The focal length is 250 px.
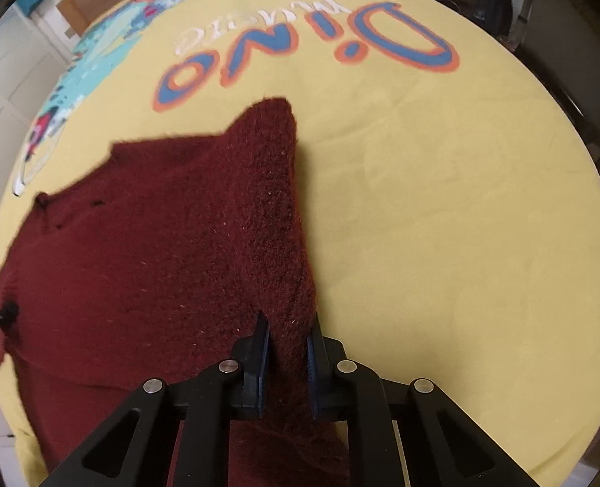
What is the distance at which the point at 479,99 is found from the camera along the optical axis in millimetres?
161

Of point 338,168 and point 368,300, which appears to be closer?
point 368,300

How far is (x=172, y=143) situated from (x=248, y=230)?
10.8 centimetres

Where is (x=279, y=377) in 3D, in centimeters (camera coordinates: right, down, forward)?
(-0.8, 5.7, 9.5)

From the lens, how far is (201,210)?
0.139 metres

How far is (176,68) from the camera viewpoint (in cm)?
23.3

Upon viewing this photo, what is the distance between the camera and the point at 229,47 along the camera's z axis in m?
0.226

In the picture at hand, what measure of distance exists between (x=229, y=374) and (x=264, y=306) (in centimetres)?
4.1

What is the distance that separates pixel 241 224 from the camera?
120mm

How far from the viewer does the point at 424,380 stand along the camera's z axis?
0.210 feet

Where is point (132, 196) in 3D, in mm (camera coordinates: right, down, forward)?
(-125, -37, 155)

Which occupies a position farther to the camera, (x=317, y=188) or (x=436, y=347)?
(x=317, y=188)

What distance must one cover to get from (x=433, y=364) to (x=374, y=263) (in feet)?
0.231

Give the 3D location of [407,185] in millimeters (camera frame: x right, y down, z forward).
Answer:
(69, -37, 146)

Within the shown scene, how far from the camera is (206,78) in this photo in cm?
20.8

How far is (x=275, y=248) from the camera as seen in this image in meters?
0.112

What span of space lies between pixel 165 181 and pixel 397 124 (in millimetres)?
172

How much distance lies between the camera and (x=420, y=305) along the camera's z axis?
12.6cm

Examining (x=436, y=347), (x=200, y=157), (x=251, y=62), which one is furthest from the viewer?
(x=251, y=62)

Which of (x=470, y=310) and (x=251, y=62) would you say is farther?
(x=251, y=62)

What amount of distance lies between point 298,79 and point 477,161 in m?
0.161

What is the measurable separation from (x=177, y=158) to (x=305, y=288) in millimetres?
132

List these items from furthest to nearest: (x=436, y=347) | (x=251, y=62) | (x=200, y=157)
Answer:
(x=251, y=62) > (x=200, y=157) > (x=436, y=347)
